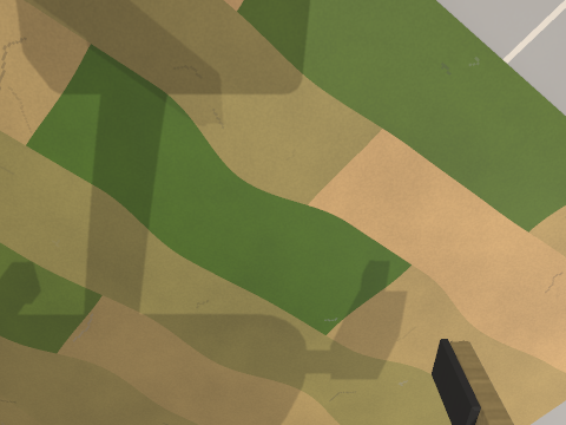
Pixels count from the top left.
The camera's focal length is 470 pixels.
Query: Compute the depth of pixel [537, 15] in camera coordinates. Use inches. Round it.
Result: 5 inches
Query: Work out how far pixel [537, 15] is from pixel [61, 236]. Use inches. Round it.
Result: 6 inches
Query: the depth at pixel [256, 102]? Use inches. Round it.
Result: 5 inches
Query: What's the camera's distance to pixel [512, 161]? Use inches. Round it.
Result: 6 inches
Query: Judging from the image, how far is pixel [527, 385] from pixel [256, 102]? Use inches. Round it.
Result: 6 inches
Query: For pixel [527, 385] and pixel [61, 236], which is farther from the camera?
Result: pixel [527, 385]
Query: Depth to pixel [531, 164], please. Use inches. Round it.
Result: 6 inches
